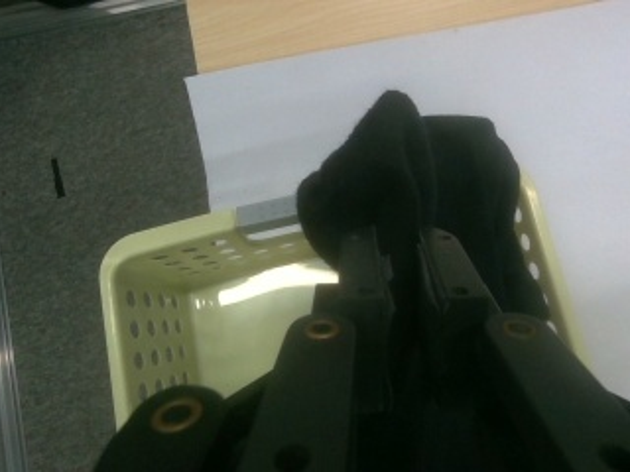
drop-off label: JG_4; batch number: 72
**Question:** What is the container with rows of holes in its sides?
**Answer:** It is a plastic basket.

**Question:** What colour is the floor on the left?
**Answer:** Dark grey

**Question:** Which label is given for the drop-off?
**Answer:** The drop-off label is JG_4.

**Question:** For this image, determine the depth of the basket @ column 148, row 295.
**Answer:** Depth: 23.7 centimetres.

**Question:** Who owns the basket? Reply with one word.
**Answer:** Unknown

